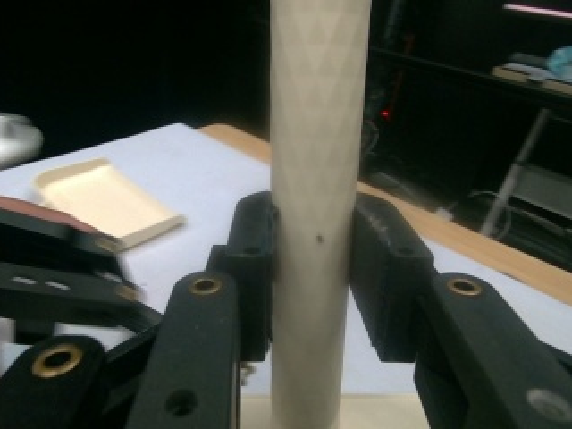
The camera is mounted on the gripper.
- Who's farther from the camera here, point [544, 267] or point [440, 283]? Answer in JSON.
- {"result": "point [544, 267]"}
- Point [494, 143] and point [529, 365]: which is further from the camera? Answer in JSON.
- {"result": "point [494, 143]"}
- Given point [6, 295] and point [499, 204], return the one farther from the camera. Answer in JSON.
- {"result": "point [499, 204]"}
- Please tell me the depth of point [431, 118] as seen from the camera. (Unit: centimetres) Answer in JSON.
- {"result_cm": 177.8}
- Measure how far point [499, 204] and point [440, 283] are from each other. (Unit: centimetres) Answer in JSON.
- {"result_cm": 174.0}
